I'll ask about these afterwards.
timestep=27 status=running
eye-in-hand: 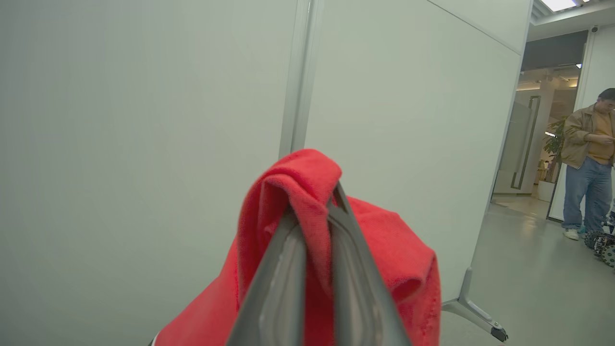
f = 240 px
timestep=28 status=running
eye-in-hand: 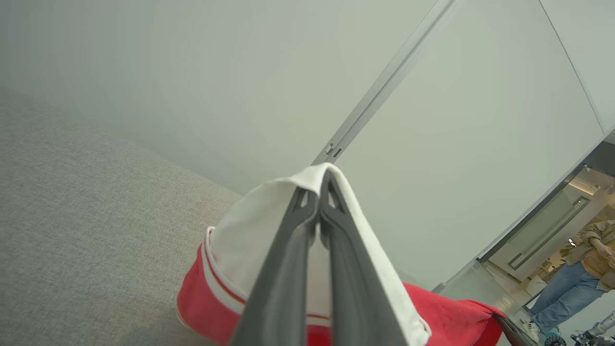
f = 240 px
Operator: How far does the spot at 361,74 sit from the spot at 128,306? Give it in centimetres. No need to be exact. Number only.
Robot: 67
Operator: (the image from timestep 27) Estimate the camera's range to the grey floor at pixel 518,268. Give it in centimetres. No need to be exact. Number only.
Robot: 176
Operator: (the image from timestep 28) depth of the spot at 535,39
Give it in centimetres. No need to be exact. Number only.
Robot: 70
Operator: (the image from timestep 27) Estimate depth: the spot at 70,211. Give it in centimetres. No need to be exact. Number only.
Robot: 44
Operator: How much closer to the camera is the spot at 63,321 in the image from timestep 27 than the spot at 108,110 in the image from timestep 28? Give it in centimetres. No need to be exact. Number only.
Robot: 12
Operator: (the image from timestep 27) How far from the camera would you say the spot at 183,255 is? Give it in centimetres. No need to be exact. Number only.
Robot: 54
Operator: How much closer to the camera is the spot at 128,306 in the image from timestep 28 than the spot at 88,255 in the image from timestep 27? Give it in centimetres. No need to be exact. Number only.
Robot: 28
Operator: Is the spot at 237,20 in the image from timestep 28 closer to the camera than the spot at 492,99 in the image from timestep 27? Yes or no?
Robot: yes
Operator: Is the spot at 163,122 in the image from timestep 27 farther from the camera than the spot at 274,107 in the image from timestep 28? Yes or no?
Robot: no
